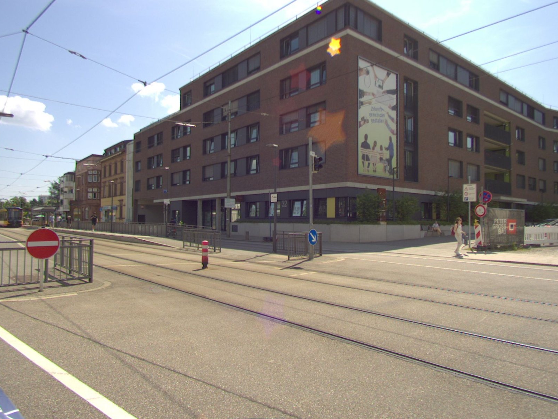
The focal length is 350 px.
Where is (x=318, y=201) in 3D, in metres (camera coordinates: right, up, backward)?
(2.95, 0.56, -26.37)

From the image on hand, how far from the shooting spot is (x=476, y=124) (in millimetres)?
37953

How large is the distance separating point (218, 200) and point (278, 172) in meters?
9.87

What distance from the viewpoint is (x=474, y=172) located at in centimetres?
3730

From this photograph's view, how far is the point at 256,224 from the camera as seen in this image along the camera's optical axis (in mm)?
29652

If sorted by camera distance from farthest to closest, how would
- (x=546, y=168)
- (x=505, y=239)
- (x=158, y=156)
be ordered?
(x=546, y=168) > (x=158, y=156) > (x=505, y=239)

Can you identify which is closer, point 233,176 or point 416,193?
point 416,193

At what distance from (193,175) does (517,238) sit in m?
30.8

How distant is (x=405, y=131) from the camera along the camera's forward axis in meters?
29.5

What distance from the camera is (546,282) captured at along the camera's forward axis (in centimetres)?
873

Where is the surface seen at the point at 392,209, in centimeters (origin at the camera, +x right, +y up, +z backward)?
(821, 1, -2581)

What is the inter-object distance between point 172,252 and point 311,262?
23.1 ft

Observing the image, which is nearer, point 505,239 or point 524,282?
point 524,282

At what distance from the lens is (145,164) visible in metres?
49.8

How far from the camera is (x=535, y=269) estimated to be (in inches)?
470

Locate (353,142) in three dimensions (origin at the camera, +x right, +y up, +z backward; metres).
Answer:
(5.22, 4.57, -24.95)

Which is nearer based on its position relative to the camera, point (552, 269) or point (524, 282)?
point (524, 282)

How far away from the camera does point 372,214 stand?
2361 centimetres

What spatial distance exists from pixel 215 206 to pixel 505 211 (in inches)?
1133

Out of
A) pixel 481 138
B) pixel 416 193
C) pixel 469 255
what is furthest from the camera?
pixel 481 138

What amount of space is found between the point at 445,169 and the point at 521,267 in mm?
22724

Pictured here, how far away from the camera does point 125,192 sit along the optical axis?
183ft

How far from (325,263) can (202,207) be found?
29.2 m
